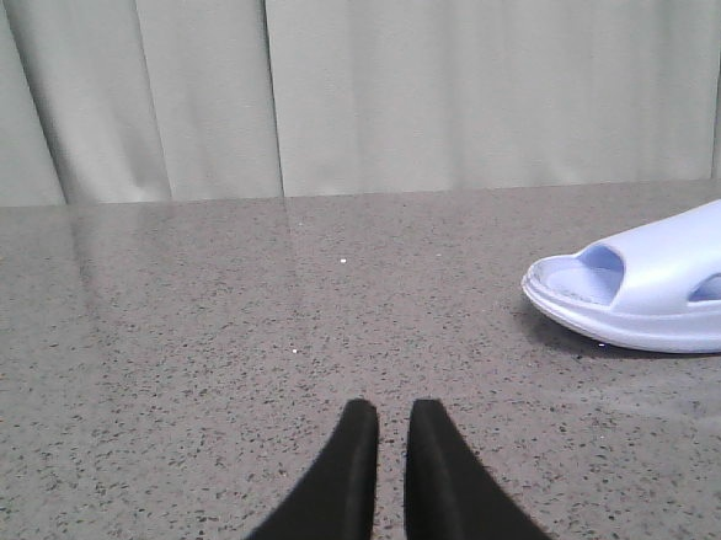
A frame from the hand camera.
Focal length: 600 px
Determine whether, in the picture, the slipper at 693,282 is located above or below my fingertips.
above
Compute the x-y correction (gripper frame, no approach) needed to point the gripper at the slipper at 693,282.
right 15.0 cm and down 3.9 cm
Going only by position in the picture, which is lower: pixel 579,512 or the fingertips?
pixel 579,512
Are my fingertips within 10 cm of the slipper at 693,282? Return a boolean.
false
